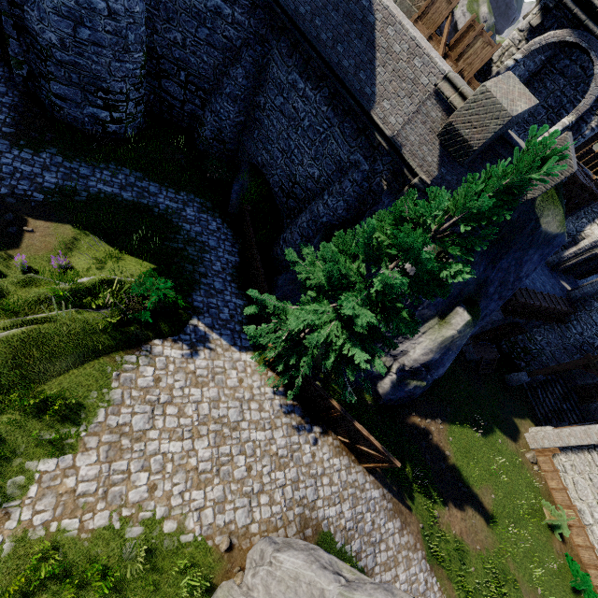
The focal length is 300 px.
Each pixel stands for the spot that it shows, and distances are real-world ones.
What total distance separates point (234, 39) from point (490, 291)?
1722 cm

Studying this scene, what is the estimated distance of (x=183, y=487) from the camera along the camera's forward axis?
7992 mm

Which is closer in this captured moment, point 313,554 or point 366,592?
point 366,592

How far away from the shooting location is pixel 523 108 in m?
8.71

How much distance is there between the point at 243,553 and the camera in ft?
26.1

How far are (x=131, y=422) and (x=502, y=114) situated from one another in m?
13.6

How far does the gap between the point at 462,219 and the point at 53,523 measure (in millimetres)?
11271

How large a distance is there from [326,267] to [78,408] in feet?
24.0

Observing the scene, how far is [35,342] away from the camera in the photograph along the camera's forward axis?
737cm

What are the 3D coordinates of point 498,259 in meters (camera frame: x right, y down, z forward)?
(8.83, -1.76, 13.23)

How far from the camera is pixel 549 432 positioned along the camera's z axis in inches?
782

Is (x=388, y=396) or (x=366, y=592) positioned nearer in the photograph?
(x=366, y=592)

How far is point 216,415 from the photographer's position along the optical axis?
945cm

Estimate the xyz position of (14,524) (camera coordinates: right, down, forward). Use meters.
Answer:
(-5.83, 4.62, 6.12)

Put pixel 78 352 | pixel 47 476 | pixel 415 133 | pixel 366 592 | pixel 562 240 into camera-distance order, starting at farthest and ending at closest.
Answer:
pixel 562 240 → pixel 415 133 → pixel 78 352 → pixel 47 476 → pixel 366 592

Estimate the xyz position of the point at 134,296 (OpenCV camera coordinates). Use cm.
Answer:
(-535, -8, 970)

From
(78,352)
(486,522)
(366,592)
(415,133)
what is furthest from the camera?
(486,522)

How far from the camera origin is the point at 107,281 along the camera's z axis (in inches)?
360

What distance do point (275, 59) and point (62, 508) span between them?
18200 mm

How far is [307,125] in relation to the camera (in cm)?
1432

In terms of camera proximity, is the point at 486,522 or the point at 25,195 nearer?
the point at 25,195

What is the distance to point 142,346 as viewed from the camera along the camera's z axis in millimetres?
9141

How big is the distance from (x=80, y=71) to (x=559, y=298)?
97.2ft
